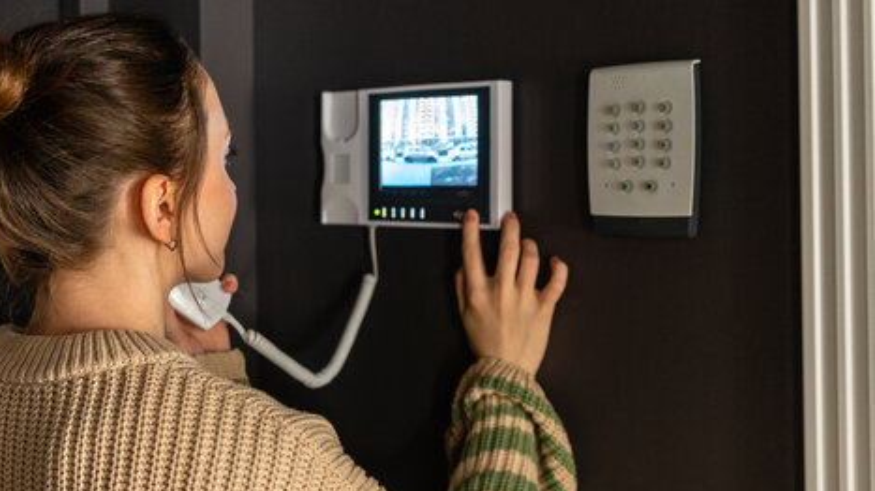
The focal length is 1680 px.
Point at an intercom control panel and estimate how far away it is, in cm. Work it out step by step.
Position in the image: (645, 148)
Edges: (643, 235), (645, 64)
Size in the image = sqrt((645 - 643)^2 + (235 - 64)^2) = 171 px
Actual size: about 18.0 cm
Depth = focal length * actual size / size in the image = 1680 * 18.0 / 171 = 176.8 cm
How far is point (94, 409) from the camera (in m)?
1.572
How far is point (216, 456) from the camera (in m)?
1.548
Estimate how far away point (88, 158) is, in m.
1.602
